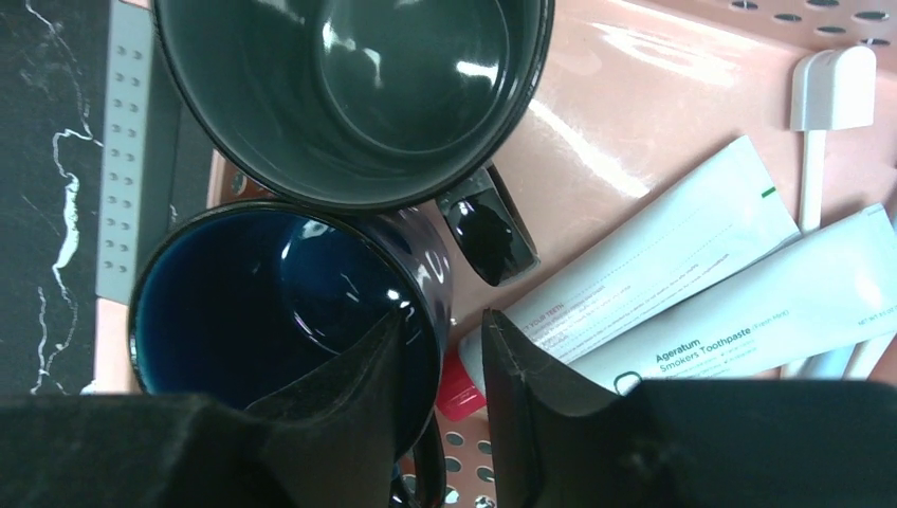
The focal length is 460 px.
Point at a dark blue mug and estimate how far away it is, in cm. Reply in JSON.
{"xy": [272, 279], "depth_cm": 18.2}
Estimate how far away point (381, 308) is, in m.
0.19
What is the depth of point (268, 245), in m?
0.17
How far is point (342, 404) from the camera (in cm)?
7.1
